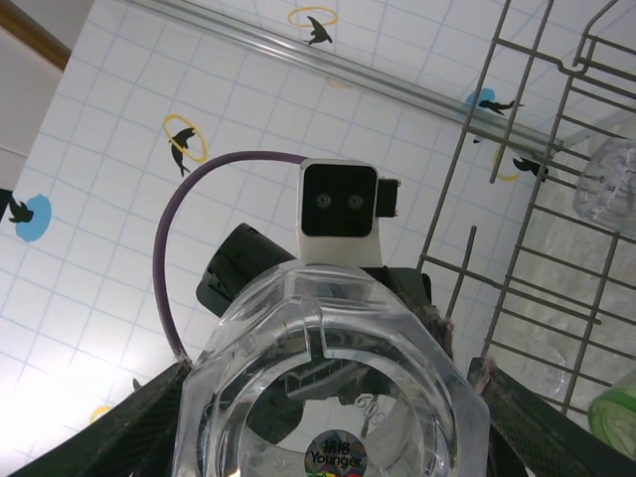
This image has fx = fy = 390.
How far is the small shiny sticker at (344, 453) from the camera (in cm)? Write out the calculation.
Actual span ≈ 1.3 cm
Opposite edges: (306, 453), (366, 453)
Apparent span = 366 - 306 = 60 px
Depth = focal length · actual span / apparent span = 390 · 1.3 / 60 = 8.4 cm
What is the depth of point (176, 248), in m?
0.752
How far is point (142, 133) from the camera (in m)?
0.763
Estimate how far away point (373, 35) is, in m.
0.637
